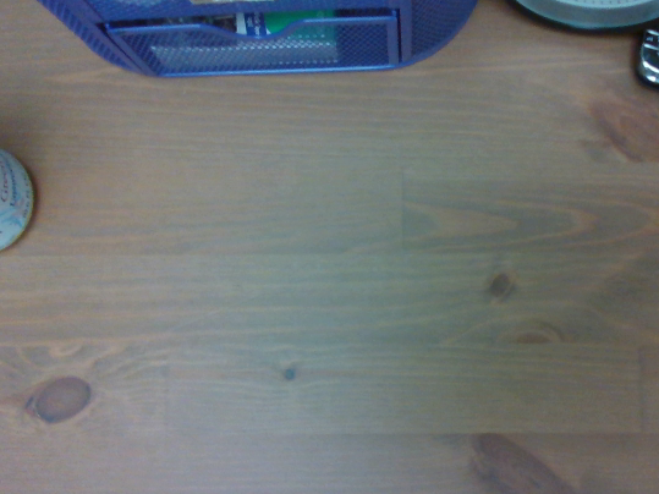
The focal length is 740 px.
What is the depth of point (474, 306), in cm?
38.8
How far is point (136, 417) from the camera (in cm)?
38.7
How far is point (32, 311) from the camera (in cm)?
38.9
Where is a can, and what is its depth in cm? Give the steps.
Pixel: (15, 181)
Endpoints: (17, 160), (17, 240)
Size in pixels = 240 − 160 = 80 px
Real size ≈ 4.0 cm
Distance = focal length × real size / size in pixels = 740 × 4.0 / 80 = 37.0 cm
